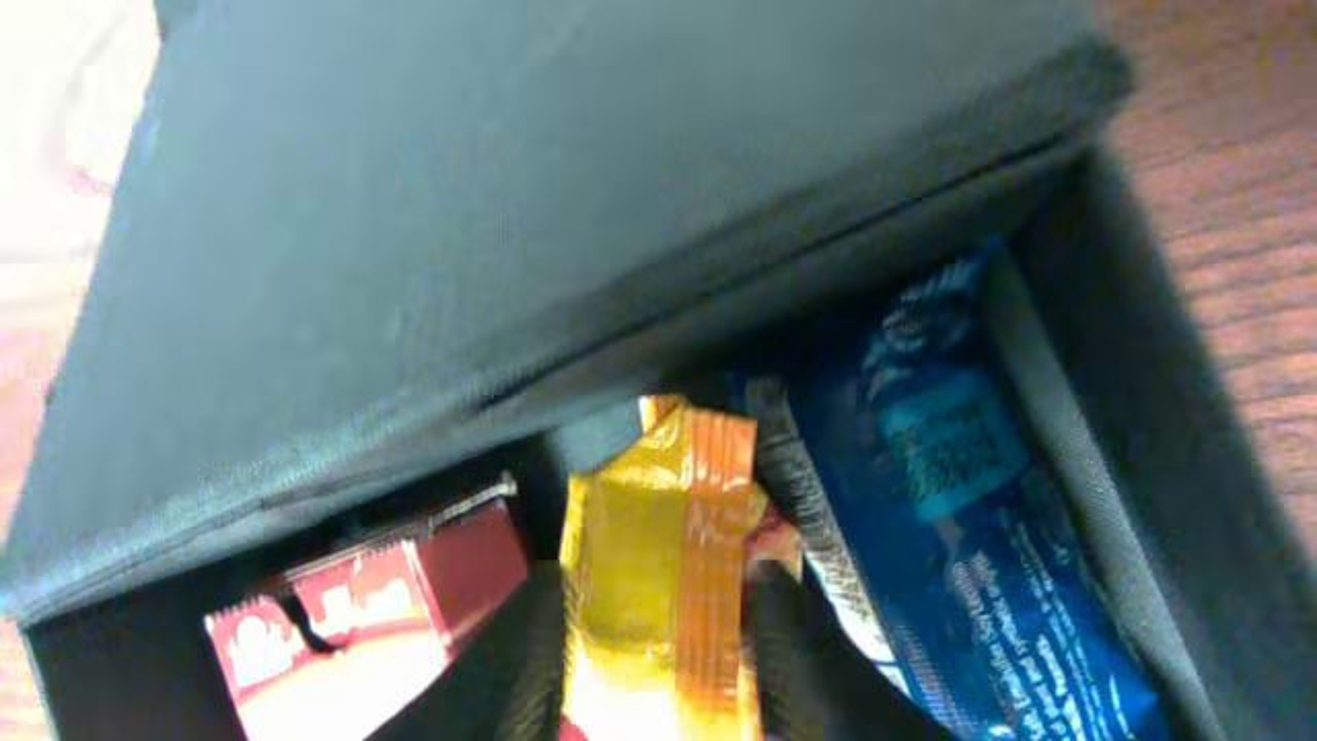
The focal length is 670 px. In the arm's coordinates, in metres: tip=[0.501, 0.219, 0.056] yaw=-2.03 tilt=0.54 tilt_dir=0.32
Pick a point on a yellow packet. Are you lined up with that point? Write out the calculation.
Yellow packet: at (659, 538)
Where the gripper would land: (650, 612)
Offset right in the image ≈ 0.002 m
Offset up in the image ≈ 0.012 m
Image right, in the arm's axes = (cos(yaw), sin(yaw)) = (cos(-2.03), sin(-2.03)) = (-0.443, -0.896)
Image up, in the arm's axes = (-sin(yaw), cos(yaw)) = (0.896, -0.443)
Move = offset right × image right + offset up × image up = 0.002 × (-0.443, -0.896) + 0.012 × (0.896, -0.443) = (0.010, -0.007) m
New position = tip + move = (0.501, 0.219) + (0.010, -0.007) = (0.511, 0.212) m
Distance to move = √(0.010² + (-0.007)²) = 0.012 m
Lined up (within 0.02 m)? 0.012 < 0.02, so yes
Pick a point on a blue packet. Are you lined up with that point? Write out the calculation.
Blue packet: at (947, 474)
Where the gripper would land: (650, 612)
Offset right in the image ≈ 0.039 m
Offset up in the image ≈ 0.019 m
Image right, in the arm's axes = (cos(yaw), sin(yaw)) = (cos(-2.03), sin(-2.03)) = (-0.443, -0.896)
Image up, in the arm's axes = (-sin(yaw), cos(yaw)) = (0.896, -0.443)
Move = offset right × image right + offset up × image up = 0.039 × (-0.443, -0.896) + 0.019 × (0.896, -0.443) = (0.000, -0.043) m
New position = tip + move = (0.501, 0.219) + (0.000, -0.043) = (0.501, 0.176) m
Distance to move = √(0.000² + (-0.043)²) = 0.043 m
Lined up (within 0.02 m)? 0.043 ≥ 0.02, so no
